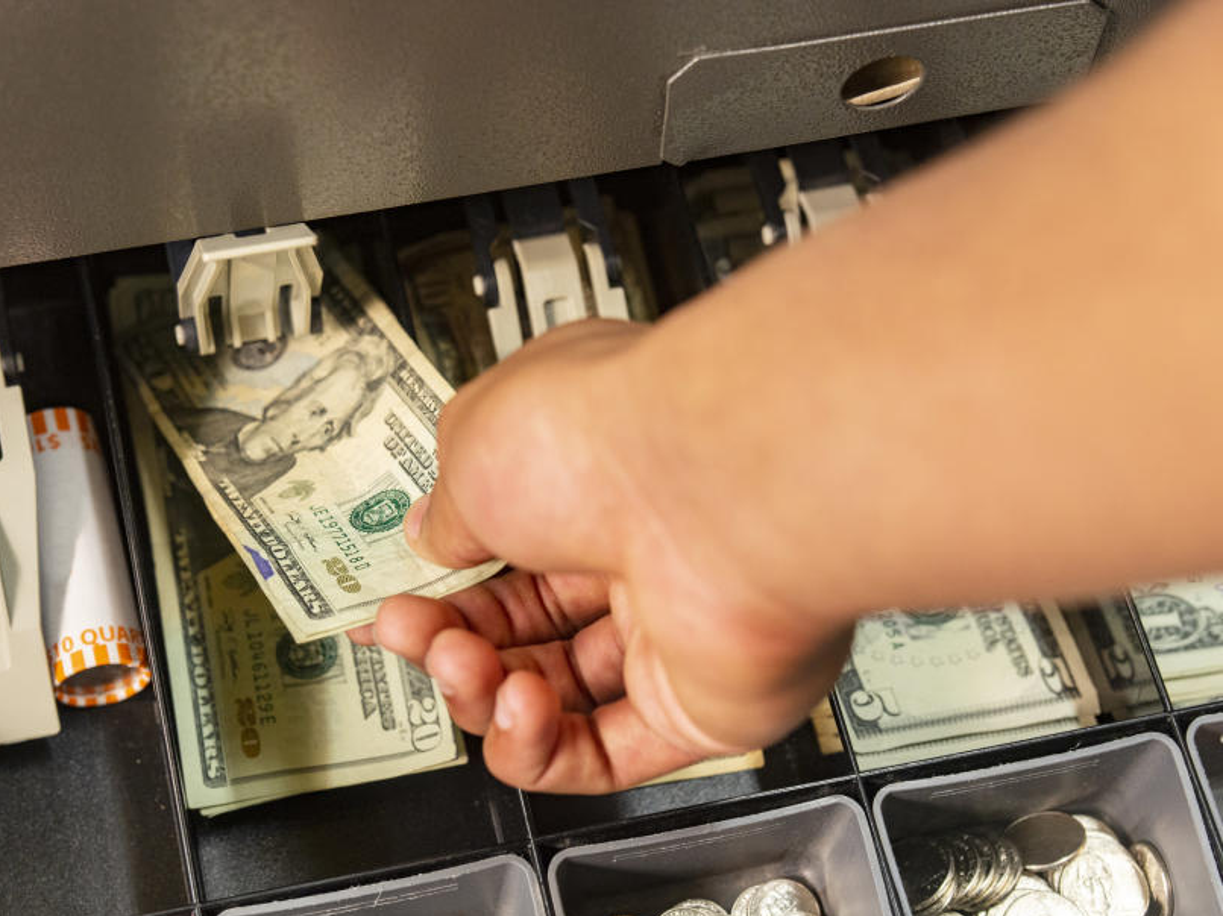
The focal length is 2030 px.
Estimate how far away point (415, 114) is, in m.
0.436
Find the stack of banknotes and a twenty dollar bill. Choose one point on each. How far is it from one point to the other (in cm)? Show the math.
Stack of banknotes: pixel (296, 545), depth ≈ 50.3 cm
Twenty dollar bill: pixel (267, 674), depth ≈ 52.2 cm
Offset in the image plane ≈ 3.5 cm
Depth offset = 52.2 − 50.3 = 1.9 cm
Total distance = √(offset in the image plane² + depth offset²) = √(3.5² + 1.9²) = 4.0 cm
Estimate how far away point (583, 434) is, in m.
0.373
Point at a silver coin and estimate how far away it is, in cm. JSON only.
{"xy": [1105, 886], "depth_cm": 50.9}
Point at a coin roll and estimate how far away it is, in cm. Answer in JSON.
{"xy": [84, 566], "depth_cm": 50.4}
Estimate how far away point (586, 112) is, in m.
0.448
